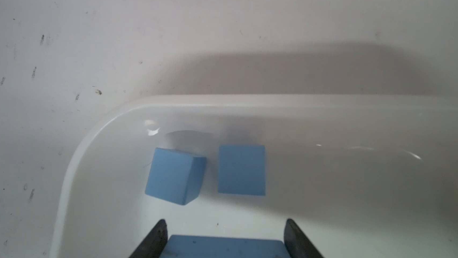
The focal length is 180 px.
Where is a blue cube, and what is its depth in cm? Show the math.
Pixel: (240, 159)
Edge pixels: (218, 169), (265, 170)
Apparent size = √((265 - 218)² + (170 - 169)²) = 47 px
Real size ≈ 2.9 cm
Distance from the camera = focal length × real size / apparent size = 180 × 2.9 / 47 = 11.1 cm
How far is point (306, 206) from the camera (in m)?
0.132
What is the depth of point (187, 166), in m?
0.119
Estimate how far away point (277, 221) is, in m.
0.134
